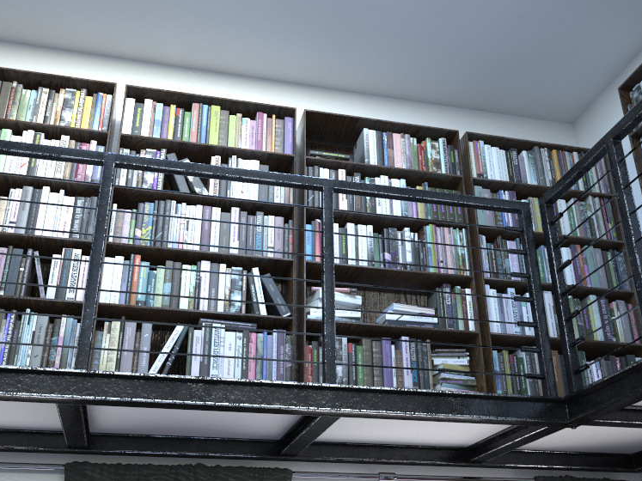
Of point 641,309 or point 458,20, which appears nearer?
point 641,309

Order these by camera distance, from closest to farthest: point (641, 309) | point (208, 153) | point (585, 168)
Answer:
1. point (641, 309)
2. point (585, 168)
3. point (208, 153)

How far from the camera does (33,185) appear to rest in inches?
136

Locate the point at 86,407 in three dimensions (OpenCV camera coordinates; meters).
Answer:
(-0.85, 0.61, 2.79)

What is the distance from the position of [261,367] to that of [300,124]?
1360 millimetres

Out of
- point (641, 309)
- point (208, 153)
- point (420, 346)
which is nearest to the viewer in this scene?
point (641, 309)

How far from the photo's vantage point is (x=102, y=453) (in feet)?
10.6

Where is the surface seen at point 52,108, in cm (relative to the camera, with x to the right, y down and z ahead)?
(-128, -63, 362)

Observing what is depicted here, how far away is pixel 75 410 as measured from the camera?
258cm

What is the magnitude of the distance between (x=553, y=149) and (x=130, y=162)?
2493mm

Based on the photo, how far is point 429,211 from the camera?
3.87m

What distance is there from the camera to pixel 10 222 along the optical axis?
333 cm

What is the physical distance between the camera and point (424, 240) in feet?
12.5

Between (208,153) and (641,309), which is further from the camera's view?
(208,153)

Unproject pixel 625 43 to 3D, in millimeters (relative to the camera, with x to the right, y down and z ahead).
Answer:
(1630, -1057, 4055)

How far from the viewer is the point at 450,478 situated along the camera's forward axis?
11.4 feet

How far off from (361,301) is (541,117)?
190 cm

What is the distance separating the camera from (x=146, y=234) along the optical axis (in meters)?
3.44

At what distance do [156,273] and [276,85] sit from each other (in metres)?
1.47

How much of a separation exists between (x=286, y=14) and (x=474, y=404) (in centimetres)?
217

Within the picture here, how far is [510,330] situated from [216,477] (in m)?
1.54

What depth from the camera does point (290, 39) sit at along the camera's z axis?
4003mm

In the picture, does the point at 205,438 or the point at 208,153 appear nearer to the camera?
the point at 205,438
